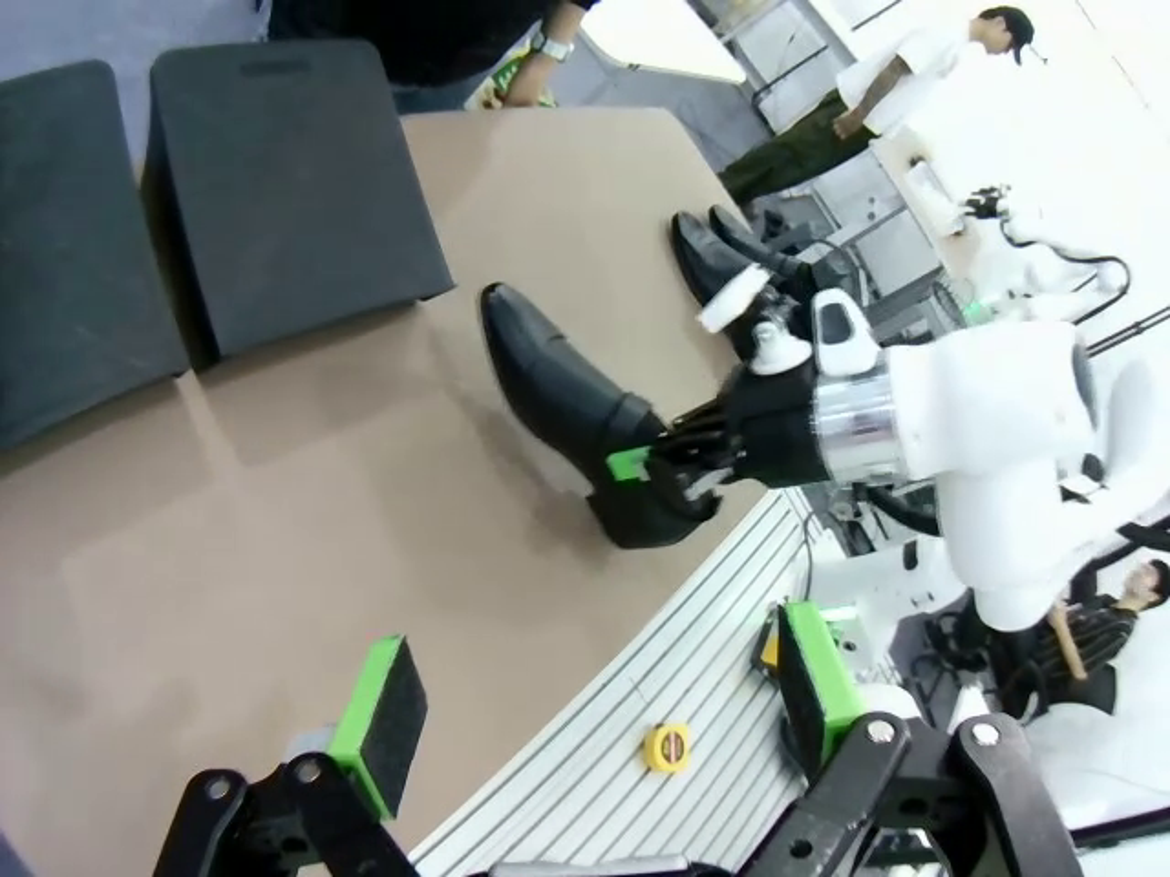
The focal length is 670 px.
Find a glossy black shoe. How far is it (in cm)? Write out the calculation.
Position in the image: (571, 406)
Edge pixels: (490, 288), (681, 539)
Size in the image = sqrt((681 - 490)^2 + (539 - 288)^2) = 315 px
Actual size ≈ 26.5 cm
Depth = focal length * actual size / size in the image = 670 * 26.5 / 315 = 56.4 cm
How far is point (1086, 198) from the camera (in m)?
2.75
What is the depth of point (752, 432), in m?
0.43
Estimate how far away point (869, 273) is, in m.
3.94
